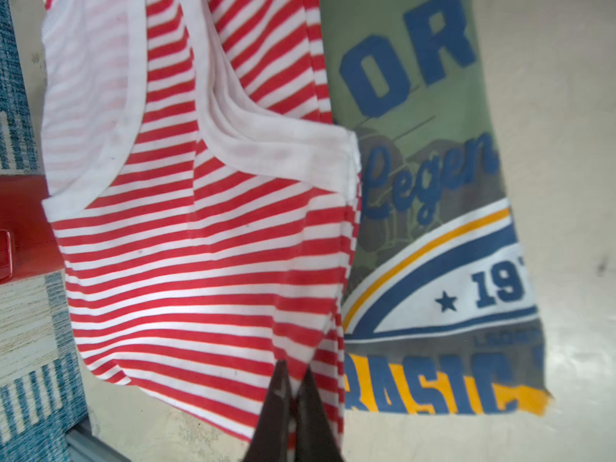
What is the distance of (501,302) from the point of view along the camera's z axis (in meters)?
0.10

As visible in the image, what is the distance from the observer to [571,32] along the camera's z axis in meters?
0.10

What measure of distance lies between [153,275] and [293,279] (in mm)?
89

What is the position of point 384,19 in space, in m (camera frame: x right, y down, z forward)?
(0.029, -0.075, 0.098)

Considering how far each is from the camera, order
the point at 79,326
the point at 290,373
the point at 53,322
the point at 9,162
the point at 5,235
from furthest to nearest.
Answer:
the point at 53,322
the point at 9,162
the point at 5,235
the point at 79,326
the point at 290,373

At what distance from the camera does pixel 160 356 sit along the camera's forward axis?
147mm

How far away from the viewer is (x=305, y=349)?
89 mm

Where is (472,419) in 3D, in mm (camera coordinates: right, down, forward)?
(83, 90, 138)

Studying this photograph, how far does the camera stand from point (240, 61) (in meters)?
0.11

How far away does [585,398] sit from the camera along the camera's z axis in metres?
0.12

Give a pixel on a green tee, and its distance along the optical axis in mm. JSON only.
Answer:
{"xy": [435, 180], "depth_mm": 99}

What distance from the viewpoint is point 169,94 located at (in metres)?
0.12

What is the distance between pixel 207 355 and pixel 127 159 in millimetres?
103

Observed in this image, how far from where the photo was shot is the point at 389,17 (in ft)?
0.32

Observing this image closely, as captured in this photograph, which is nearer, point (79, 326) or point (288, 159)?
point (288, 159)

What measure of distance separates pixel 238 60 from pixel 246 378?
0.444ft

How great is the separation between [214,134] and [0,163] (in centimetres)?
38.7

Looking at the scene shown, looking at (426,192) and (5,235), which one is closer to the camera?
(426,192)
